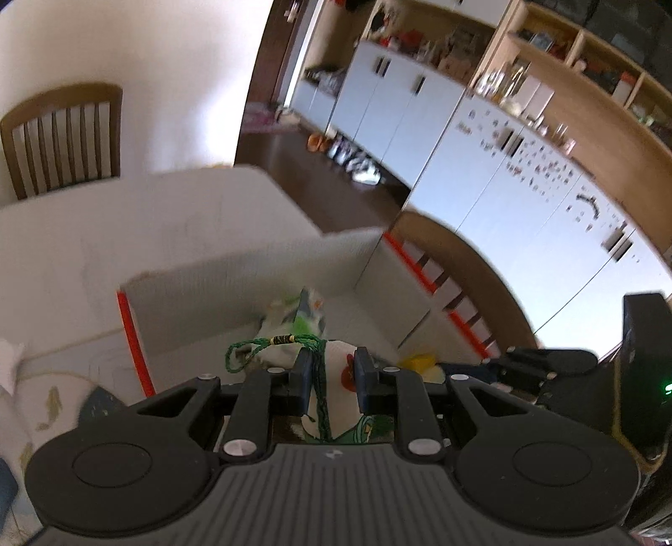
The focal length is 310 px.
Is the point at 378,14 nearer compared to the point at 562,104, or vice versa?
the point at 562,104

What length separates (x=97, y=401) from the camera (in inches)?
8.63

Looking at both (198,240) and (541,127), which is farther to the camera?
(541,127)

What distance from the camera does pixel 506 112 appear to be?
4.472ft

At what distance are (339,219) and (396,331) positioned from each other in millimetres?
1547

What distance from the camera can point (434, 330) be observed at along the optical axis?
320mm

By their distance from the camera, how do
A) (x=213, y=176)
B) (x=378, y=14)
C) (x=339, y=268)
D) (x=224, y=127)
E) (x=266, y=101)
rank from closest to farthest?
1. (x=339, y=268)
2. (x=213, y=176)
3. (x=224, y=127)
4. (x=378, y=14)
5. (x=266, y=101)

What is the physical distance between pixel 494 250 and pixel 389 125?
1.108 metres

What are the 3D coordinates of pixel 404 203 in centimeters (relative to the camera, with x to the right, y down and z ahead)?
(51.7, -54.4, 217.0)

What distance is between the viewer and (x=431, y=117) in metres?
1.732

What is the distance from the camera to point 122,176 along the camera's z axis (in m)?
0.992

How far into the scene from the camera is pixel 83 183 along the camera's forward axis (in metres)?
0.826

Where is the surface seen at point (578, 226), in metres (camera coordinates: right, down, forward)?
(1.289, -0.277, 1.258)

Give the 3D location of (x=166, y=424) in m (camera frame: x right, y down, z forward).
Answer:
(-0.040, 0.035, 0.063)

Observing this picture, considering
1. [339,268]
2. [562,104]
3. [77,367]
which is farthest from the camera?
[562,104]

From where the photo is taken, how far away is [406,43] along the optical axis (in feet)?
6.239

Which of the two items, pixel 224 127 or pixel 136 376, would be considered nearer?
pixel 136 376

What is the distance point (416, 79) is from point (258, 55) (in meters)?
1.533

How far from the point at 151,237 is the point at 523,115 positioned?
2012 millimetres

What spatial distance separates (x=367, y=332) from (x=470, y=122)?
1710mm

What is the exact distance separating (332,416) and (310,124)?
2.883 metres

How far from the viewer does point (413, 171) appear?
1.984 meters

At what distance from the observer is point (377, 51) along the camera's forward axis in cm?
182.4
